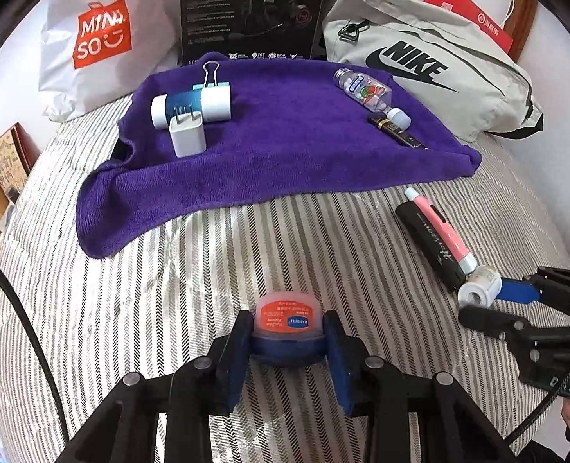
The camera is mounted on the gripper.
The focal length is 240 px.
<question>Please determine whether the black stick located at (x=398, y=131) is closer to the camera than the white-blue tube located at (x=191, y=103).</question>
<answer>no</answer>
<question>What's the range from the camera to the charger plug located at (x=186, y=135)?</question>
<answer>About 6.6 inches from the camera.</answer>
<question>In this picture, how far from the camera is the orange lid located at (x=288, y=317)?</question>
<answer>Approximately 4.1 inches.</answer>
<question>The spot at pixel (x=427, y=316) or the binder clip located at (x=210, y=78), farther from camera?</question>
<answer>the binder clip located at (x=210, y=78)</answer>
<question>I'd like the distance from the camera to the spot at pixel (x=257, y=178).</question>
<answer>Maybe 6.0 inches.</answer>
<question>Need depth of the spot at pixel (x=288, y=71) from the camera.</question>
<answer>Maybe 10.6 inches.</answer>
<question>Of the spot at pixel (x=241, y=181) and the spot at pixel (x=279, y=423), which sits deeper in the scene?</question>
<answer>I'd go with the spot at pixel (x=241, y=181).</answer>
